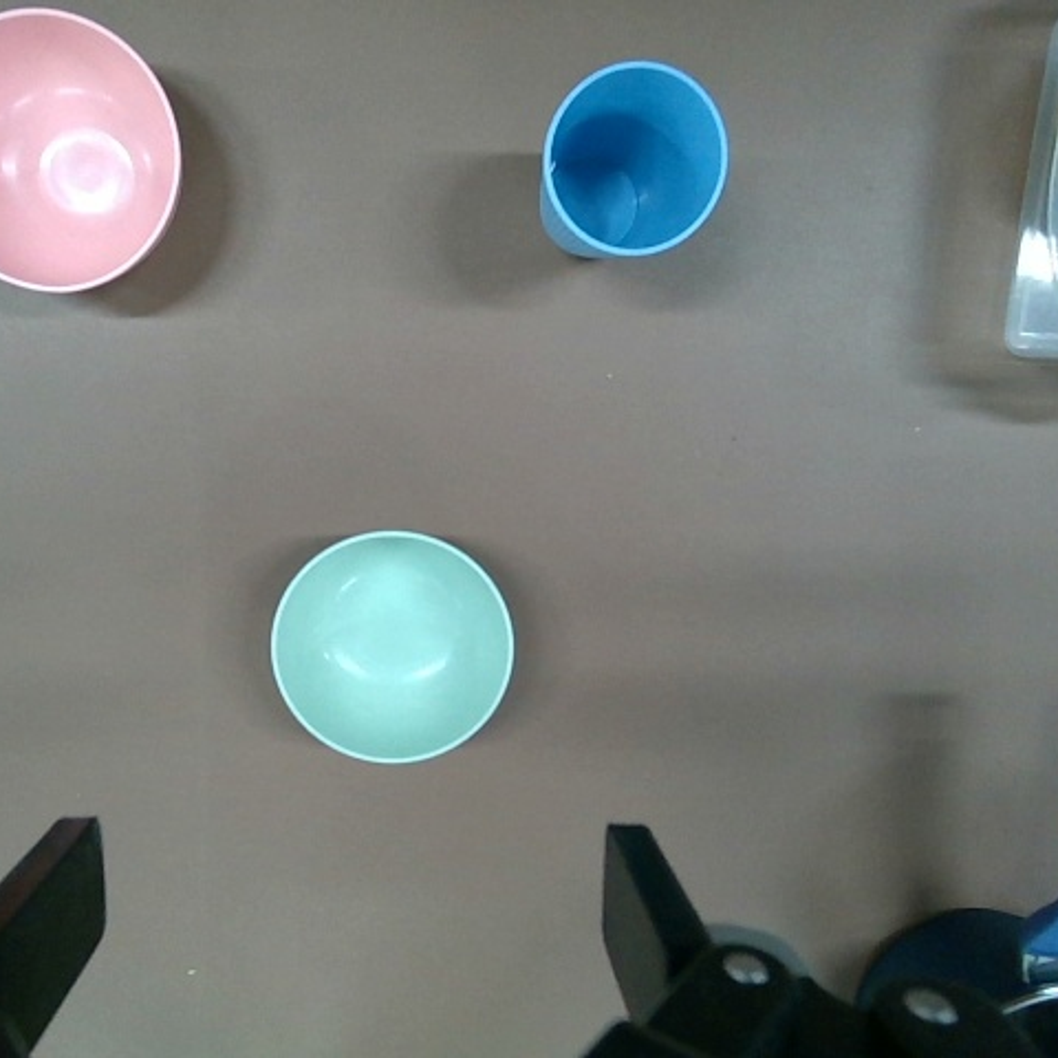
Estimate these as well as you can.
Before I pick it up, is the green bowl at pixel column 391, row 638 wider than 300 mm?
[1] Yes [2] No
2
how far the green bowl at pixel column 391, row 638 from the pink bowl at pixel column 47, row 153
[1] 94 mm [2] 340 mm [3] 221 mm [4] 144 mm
2
